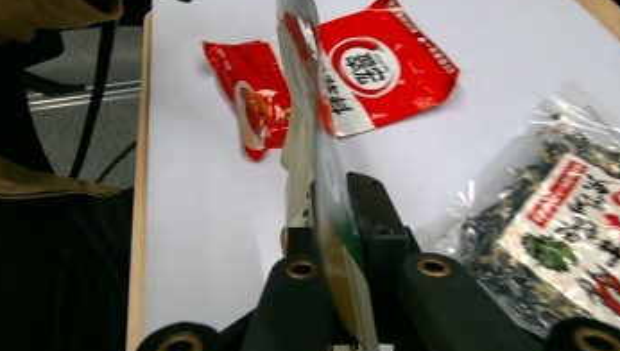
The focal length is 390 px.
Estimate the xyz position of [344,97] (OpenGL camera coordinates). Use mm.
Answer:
(33, 74, -371)

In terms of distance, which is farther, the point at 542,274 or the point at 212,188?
the point at 212,188

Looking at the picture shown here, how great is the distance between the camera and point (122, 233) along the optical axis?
0.37 meters

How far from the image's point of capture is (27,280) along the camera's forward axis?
293 mm

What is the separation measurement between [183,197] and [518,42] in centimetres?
38.6

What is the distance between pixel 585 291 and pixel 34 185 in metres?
0.48

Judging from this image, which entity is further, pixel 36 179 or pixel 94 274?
pixel 36 179

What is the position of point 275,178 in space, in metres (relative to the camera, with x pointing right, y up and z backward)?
(-0.029, -0.002, -0.319)

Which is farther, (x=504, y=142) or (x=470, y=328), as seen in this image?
(x=504, y=142)

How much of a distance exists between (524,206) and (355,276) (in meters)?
0.26

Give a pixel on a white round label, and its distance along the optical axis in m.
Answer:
(370,63), 0.396 m

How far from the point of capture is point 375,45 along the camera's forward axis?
40.5 cm

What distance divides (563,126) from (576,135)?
0.040 ft

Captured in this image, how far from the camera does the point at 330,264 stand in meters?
0.08

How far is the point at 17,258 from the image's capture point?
0.971 feet

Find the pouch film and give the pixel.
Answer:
(330, 205)

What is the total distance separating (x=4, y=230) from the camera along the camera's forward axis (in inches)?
11.98

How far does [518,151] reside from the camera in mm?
319

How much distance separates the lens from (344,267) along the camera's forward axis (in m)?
0.07
